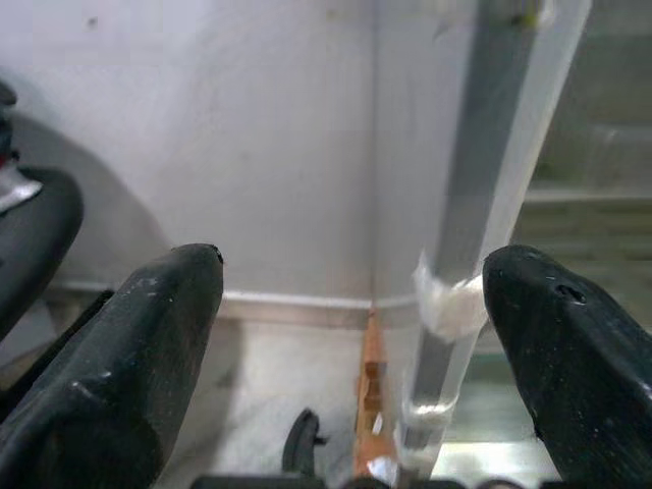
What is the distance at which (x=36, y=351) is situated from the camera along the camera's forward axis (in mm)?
886

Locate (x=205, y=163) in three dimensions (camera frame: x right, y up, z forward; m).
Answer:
(-0.209, 0.137, 0.693)

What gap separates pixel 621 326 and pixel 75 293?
111.3 centimetres

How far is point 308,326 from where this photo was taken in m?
0.936

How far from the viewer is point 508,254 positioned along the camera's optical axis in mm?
96

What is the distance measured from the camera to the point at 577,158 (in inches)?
9.15

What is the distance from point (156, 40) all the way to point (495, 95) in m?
0.577

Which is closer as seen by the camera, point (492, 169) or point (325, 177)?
point (492, 169)

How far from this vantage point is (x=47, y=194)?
0.589m

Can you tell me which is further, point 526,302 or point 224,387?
point 224,387

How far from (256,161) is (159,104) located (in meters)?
0.168

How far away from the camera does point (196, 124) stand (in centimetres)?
64.6

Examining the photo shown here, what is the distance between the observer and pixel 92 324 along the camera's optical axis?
2.56 inches

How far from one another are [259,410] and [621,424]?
83.9cm

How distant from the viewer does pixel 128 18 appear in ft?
1.797

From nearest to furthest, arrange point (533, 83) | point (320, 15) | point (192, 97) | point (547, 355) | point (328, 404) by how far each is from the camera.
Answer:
point (547, 355) → point (533, 83) → point (320, 15) → point (192, 97) → point (328, 404)

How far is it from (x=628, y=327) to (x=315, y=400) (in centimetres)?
81.9

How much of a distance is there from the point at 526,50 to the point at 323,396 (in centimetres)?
80.2

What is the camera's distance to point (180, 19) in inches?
21.32

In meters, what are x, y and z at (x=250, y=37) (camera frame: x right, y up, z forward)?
(-0.106, 0.277, 0.545)

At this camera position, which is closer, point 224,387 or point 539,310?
point 539,310

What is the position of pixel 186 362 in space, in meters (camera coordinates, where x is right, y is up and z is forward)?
(-0.027, -0.022, 0.077)

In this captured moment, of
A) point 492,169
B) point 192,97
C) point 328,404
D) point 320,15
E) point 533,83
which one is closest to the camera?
point 533,83
